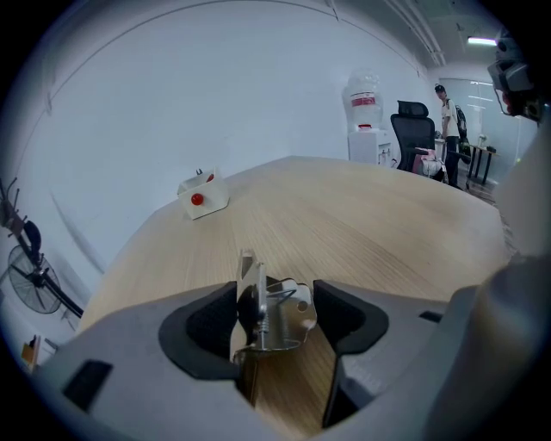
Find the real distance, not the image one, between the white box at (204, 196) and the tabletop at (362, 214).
Approx. 0.356 meters
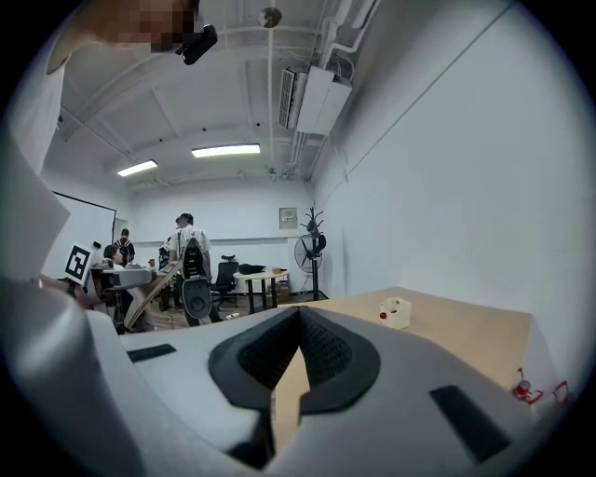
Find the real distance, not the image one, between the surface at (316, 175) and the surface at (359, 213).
Approx. 2.175 meters
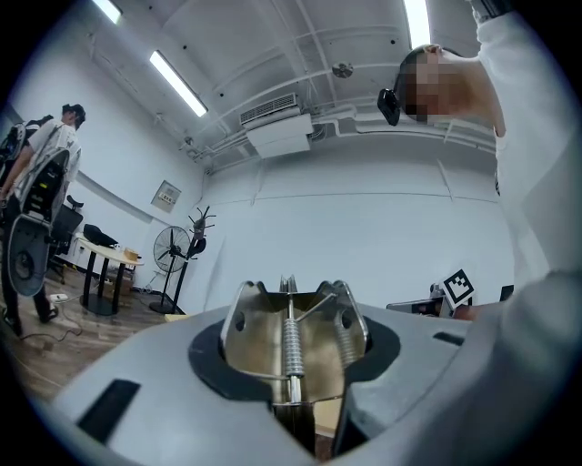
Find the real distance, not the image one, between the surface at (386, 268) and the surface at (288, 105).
Approx. 2.101 meters
